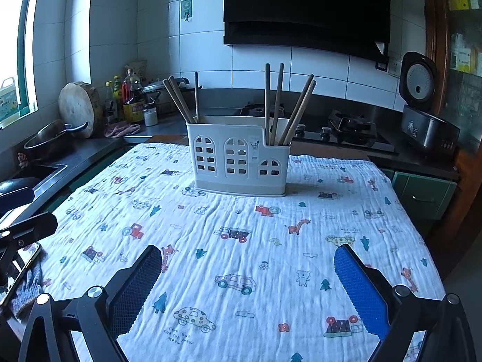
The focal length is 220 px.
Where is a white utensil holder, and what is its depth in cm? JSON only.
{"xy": [232, 158], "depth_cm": 39.2}
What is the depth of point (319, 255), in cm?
29.3
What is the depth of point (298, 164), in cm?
54.6
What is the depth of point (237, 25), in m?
0.900
